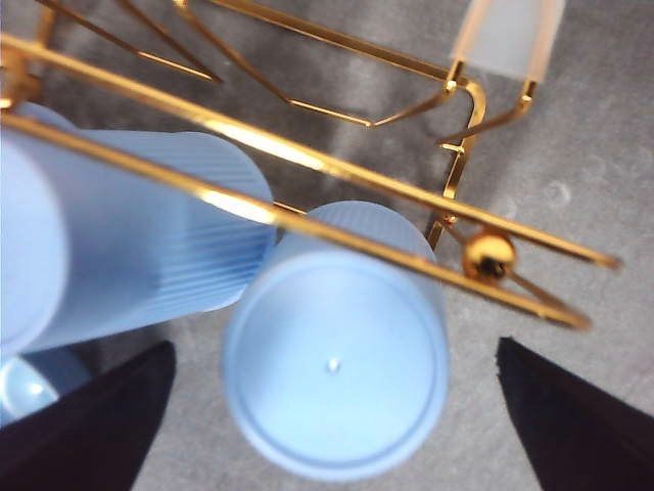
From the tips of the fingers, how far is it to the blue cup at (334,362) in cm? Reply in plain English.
The straight-line distance between the gripper tips and the blue cup at (334,362) is 1.5 cm.
